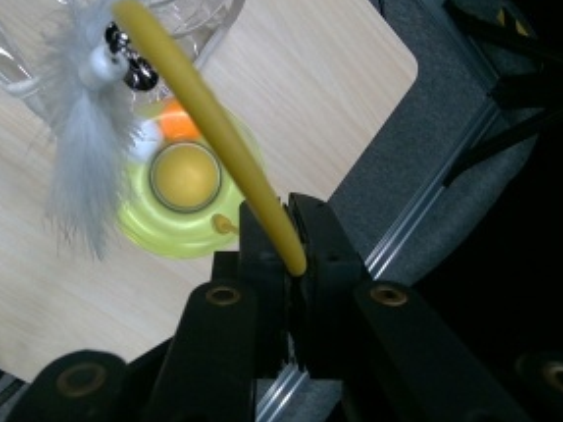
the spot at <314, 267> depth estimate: 79mm
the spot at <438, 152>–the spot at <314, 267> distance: 1463mm
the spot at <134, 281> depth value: 476mm
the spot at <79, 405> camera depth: 50mm
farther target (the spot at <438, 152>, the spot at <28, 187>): the spot at <438, 152>
